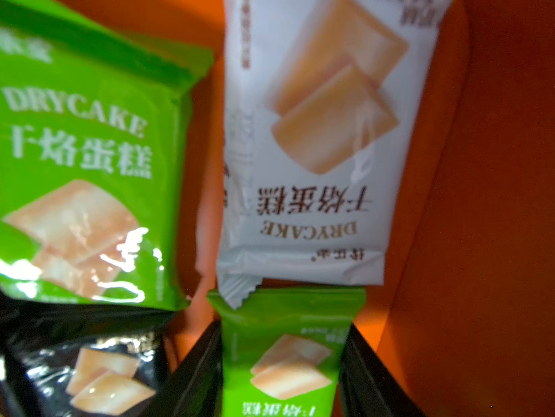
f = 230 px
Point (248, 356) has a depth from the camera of 8 centimetres.
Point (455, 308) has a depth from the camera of 7 centimetres.
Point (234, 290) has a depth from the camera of 7 centimetres.
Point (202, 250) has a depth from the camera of 8 centimetres.
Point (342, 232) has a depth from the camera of 7 centimetres.
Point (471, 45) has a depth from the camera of 7 centimetres.
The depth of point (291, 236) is 7 centimetres.
